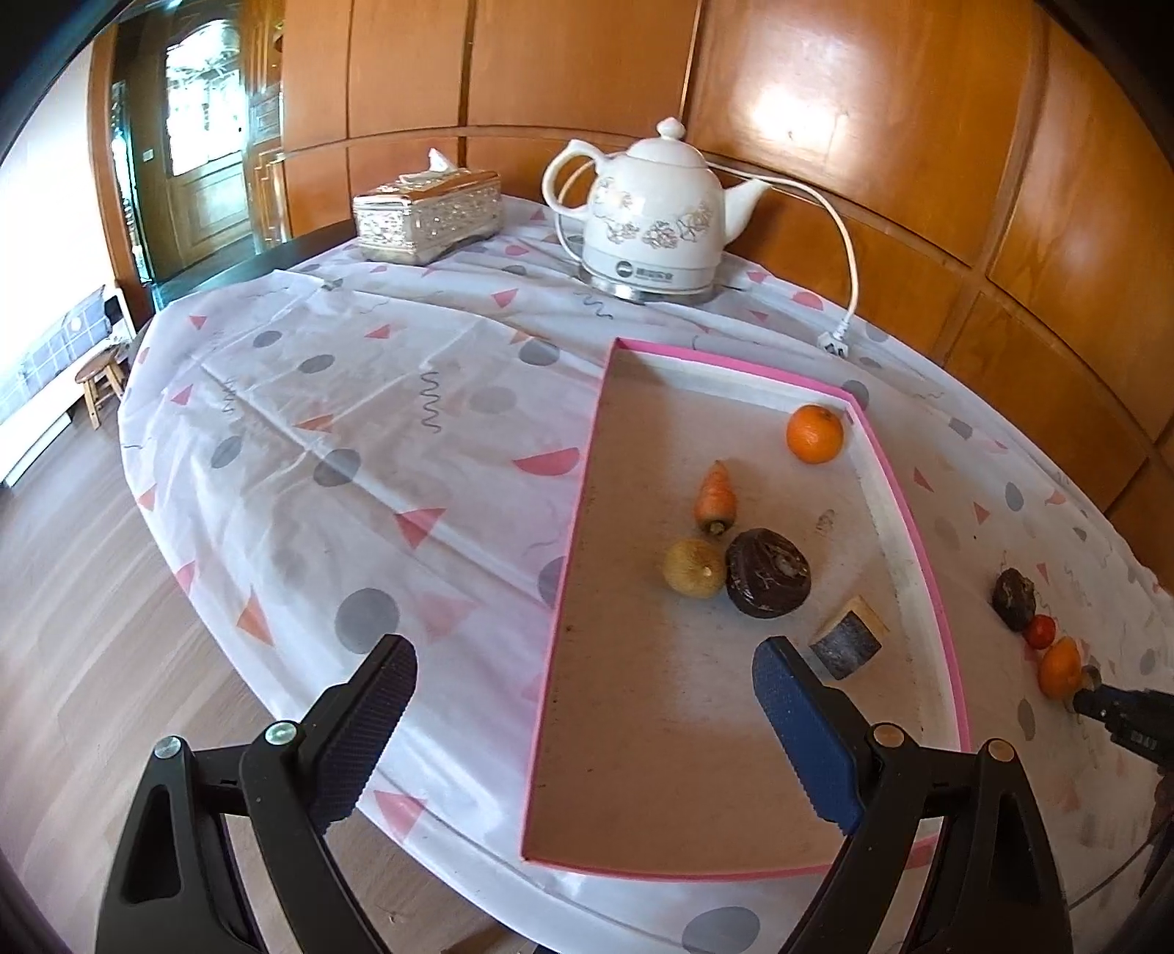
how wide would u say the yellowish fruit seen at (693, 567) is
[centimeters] About 2.8 cm
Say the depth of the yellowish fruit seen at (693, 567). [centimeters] About 18.8 cm
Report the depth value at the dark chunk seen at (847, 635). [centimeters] About 16.3 cm
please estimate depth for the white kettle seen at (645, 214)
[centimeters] About 35.6 cm
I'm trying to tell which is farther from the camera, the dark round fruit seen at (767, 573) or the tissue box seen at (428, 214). The tissue box
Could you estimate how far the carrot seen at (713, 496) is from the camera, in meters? About 0.220 m
